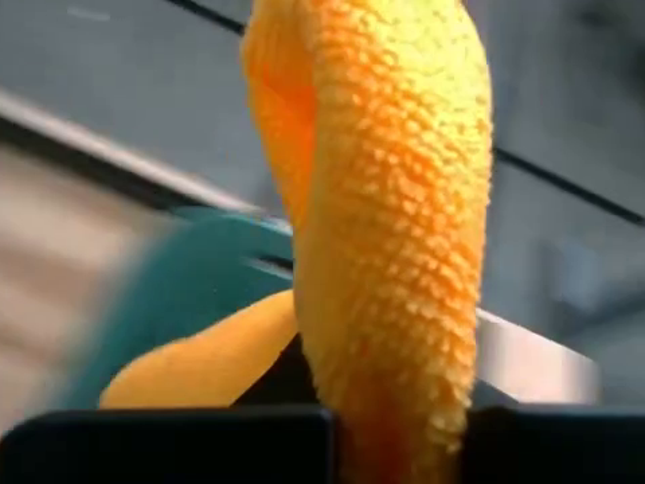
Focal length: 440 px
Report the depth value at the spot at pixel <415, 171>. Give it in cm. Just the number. 6.4
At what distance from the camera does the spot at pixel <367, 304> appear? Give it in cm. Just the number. 6.3
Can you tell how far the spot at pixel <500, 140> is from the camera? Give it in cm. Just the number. 190.3
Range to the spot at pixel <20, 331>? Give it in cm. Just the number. 29.1
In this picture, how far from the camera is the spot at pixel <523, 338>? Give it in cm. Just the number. 39.7
